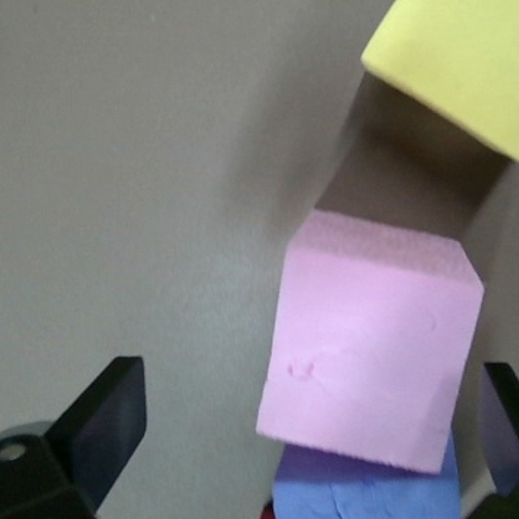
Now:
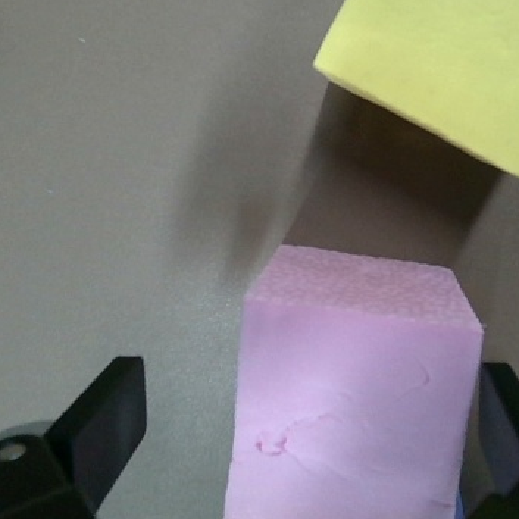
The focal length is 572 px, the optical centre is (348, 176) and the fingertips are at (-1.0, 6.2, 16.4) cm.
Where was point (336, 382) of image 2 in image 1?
[357, 322]
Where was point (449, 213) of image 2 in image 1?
[461, 194]
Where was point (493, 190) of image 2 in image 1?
[501, 176]
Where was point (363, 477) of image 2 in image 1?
[375, 403]
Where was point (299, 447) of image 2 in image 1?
[323, 374]
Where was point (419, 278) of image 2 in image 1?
[432, 246]
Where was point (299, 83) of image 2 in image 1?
[339, 70]
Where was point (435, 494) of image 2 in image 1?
[433, 421]
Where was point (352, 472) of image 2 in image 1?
[365, 398]
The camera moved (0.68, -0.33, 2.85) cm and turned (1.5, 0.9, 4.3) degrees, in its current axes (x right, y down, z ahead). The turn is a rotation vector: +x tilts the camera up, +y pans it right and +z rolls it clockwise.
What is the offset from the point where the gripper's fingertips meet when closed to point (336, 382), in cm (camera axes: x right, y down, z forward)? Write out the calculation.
Match in image 1: (357, 322)
Lens distortion: small
With the camera's turn undone = (357, 322) rotated by (-1.5, -0.9, -4.3) degrees = (360, 337)
Shift in y = 337 − 382 = -45 px
Pixels from centre = 337 − 176 = 161 px
Depth = (focal length × move down − pixels from centre × move ahead) / shift = (572 × (-0.33) − 161 × 2.85) / (-45) = (-188.76 − 458.85) / (-45) = -647.61 / (-45) = 14.4 cm
Right of the camera = (x − centre x) × depth / focal length = (336 − 348) × 14.4 / 572 = -0.3 cm
Down from the camera = (y − centre y) × depth / focal length = (382 − 176) × 14.4 / 572 = 5.2 cm
From the fingertips = (right, down, depth) − fingertips = (-0.3, 5.2, 14.4) − (-1.0, 6.2, 16.4) = (0.7, -1.0, -2.0) cm
Between the fingers? maybe
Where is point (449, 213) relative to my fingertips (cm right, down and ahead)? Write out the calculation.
Match in image 1: (461, 194)
Lens distortion: small, but the shift is too small to rely on once the turn is undone
Estimated depth ≈ 19.6 cm
Right of the camera = (x − centre x) × depth / focal length = (449 − 348) × 19.6 / 572 = 3.5 cm
Down from the camera = (y − centre y) × depth / focal length = (213 − 176) × 19.6 / 572 = 1.3 cm
From the fingertips = (right, down, depth) − fingertips = (3.5, 1.3, 19.6) − (-1.0, 6.2, 16.4) = (4.5, -4.9, 3.2) cm
Between the fingers? no
